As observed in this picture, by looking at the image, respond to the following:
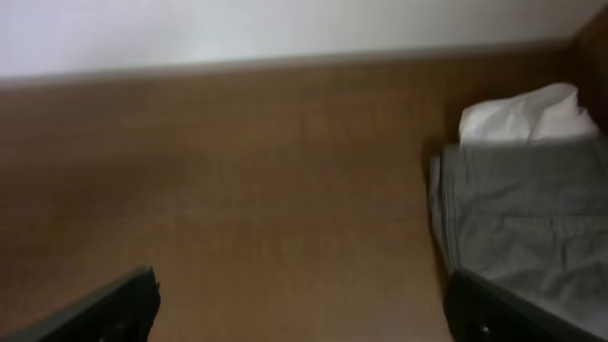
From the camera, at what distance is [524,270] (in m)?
0.335

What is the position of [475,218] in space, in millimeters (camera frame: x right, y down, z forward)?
(206, 57, 362)

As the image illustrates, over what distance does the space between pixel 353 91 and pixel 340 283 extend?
280 millimetres

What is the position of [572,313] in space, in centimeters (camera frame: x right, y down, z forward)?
(28.0, 14.9, 31.6)

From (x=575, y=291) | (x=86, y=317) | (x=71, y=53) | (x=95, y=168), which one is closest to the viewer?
(x=86, y=317)

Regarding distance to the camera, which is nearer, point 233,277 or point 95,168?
point 233,277

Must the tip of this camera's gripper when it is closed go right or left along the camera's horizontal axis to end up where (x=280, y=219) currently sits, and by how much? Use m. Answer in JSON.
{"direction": "left", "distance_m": 0.025}

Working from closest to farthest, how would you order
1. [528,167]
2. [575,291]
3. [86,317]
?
[86,317], [575,291], [528,167]

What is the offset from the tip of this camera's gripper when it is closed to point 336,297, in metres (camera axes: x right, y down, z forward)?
(0.040, 0.110, 0.253)

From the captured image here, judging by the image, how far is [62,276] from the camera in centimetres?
35.0

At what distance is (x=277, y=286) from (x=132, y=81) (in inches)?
14.69

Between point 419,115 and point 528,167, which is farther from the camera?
point 419,115

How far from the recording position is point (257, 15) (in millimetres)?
428

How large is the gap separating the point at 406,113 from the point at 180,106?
1.097ft

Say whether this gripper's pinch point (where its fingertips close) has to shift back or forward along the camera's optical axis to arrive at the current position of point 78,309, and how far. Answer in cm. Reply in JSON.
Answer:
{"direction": "back", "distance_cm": 3.0}

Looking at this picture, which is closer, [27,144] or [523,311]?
[523,311]

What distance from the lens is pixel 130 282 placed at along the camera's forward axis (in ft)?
0.266

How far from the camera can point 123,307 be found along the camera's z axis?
76mm

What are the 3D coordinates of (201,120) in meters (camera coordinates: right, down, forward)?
(-0.143, -0.072, 0.443)

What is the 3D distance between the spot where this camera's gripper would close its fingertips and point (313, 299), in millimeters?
276

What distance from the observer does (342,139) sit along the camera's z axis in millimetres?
437

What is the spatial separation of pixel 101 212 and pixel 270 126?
0.797 ft

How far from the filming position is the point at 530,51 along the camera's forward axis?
20.55 inches

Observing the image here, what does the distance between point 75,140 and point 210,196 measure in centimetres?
21.2

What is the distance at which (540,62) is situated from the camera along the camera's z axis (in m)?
0.512

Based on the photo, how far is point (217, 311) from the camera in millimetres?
339

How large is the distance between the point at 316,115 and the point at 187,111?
18.8 centimetres
